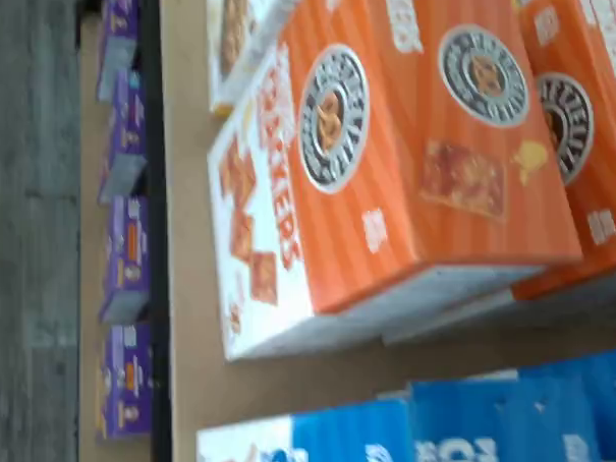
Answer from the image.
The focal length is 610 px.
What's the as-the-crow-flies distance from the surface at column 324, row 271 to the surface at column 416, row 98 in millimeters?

77mm

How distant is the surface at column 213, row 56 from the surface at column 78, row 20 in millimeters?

870mm

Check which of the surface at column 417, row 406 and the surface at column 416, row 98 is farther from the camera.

the surface at column 416, row 98

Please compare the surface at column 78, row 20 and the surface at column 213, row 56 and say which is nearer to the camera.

the surface at column 213, row 56

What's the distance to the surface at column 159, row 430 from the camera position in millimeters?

384mm

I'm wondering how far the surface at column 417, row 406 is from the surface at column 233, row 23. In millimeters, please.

283mm

